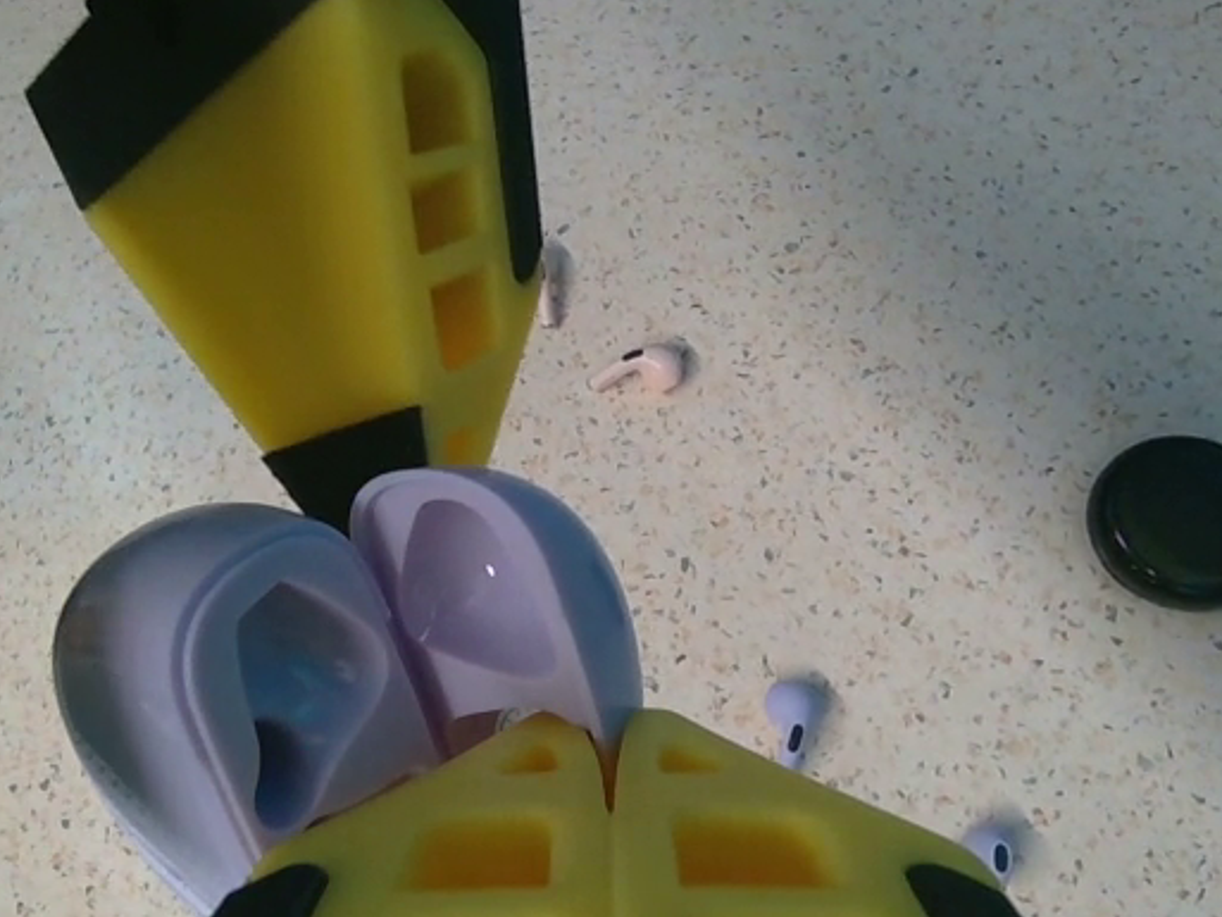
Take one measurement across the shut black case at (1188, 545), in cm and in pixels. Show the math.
Actual size ~ 4.8 cm
Opposite edges: (1188, 437), (1188, 610)
Size in pixels = 610 - 437 = 173 px
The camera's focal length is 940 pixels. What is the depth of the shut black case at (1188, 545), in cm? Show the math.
Distance from the camera = focal length * actual size / size in pixels = 940 * 4.8 / 173 = 26.1 cm
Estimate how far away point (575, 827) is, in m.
0.07
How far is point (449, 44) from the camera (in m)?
0.09
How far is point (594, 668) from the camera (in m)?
0.08
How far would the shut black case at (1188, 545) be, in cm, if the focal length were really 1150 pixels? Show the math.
Distance from the camera = focal length * actual size / size in pixels = 1150 * 4.8 / 173 = 31.9 cm
